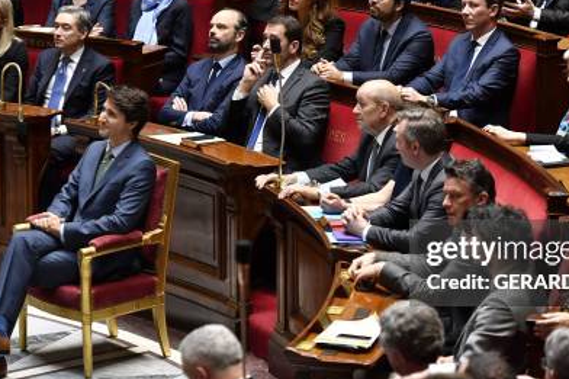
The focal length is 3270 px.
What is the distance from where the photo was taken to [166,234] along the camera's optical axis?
1047 centimetres

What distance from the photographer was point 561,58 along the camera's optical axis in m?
10.9

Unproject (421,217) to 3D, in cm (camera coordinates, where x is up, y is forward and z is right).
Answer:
(-7, 883, 37)

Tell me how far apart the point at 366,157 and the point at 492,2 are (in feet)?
3.55

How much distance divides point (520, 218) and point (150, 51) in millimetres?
5235

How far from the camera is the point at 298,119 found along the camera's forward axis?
35.7ft

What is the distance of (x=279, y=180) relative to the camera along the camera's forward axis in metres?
10.3

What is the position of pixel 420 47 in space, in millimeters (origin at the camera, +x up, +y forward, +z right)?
(500, 11475, 477)

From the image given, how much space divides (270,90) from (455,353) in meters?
3.75

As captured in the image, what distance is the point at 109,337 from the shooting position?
10990 millimetres

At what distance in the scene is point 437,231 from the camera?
28.3 ft

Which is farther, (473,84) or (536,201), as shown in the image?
(473,84)

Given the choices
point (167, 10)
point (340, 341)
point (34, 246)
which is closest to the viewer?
point (340, 341)

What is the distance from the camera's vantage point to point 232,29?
468 inches

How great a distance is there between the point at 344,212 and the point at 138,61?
133 inches

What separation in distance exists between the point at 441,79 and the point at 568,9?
0.97 meters

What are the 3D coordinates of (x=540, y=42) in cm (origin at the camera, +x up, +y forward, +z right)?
(49, 1085, 85)

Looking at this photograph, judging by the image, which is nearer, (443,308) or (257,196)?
(443,308)

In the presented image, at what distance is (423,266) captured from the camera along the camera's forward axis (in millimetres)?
8341

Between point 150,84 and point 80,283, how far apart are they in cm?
256

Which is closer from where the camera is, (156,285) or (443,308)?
(443,308)

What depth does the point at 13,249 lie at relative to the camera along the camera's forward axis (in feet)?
33.4

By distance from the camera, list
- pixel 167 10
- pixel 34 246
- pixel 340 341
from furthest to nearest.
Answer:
pixel 167 10 > pixel 34 246 > pixel 340 341
